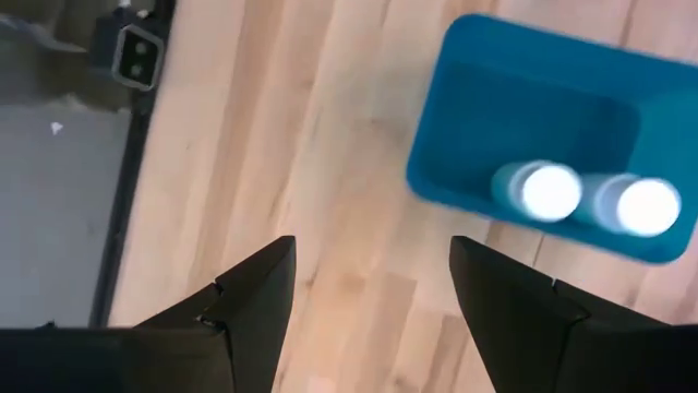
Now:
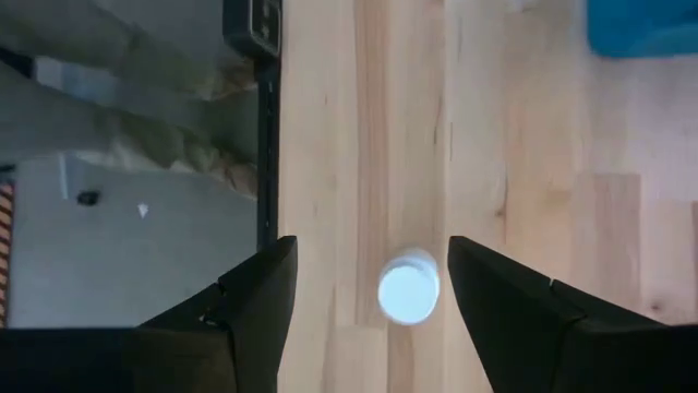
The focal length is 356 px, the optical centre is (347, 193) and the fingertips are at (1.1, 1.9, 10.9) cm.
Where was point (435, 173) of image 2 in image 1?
[266, 237]
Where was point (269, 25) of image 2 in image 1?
[144, 63]
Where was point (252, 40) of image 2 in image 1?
[113, 78]
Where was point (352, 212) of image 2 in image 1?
[191, 249]
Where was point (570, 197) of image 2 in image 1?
[363, 285]
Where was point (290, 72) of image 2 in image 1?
[161, 113]
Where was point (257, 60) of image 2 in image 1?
[129, 88]
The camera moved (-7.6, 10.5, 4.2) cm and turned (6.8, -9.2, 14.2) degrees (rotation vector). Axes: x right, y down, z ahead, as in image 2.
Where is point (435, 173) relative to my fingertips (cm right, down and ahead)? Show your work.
Match in image 1: (266, 237)
Lens distortion: small
Without the rotation = (266, 237) rotated by (-6.8, 9.2, -14.2) degrees = (341, 291)
Shift in y = 291 - 173 = 118 px
Pixels from centre = 291 - 193 = 98 px
Depth = (focal length * move down - pixels from centre * move ahead) / shift = (356 * 10.5 - 98 * 4.2) / 118 = (3738 - 411.6) / 118 = 3326.4 / 118 = 28.2 cm
Right of the camera = (x - centre x) * depth / focal length = (435 - 347) * 28.2 / 356 = 7.0 cm
Down from the camera = (y - centre y) * depth / focal length = (173 - 193) * 28.2 / 356 = -1.6 cm
Offset = (right, down, depth) - fingertips = (7.0, -1.6, 28.2) - (1.1, 1.9, 10.9) = (5.9, -3.5, 17.3) cm
Would closing now pinch that exact spot? no
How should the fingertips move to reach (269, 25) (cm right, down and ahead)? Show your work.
Match in image 1: (144, 63)
Lens distortion: small
Without the rotation = (144, 63) rotated by (-6.8, 9.2, -14.2) degrees = (200, 158)
Shift in y = 158 - 25 = 133 px
Pixels from centre = 158 - 193 = -35 px
Depth = (focal length * move down - pixels from centre * move ahead) / shift = (356 * 10.5 - (-35) * 4.2) / 133 = (3738 - (-147)) / 133 = 3885 / 133 = 29.2 cm
Right of the camera = (x - centre x) * depth / focal length = (269 - 347) * 29.2 / 356 = -6.4 cm
Down from the camera = (y - centre y) * depth / focal length = (25 - 193) * 29.2 / 356 = -13.8 cm
Offset = (right, down, depth) - fingertips = (-6.4, -13.8, 29.2) - (1.1, 1.9, 10.9) = (-7.5, -15.7, 18.3) cm
Would closing now pinch that exact spot? no
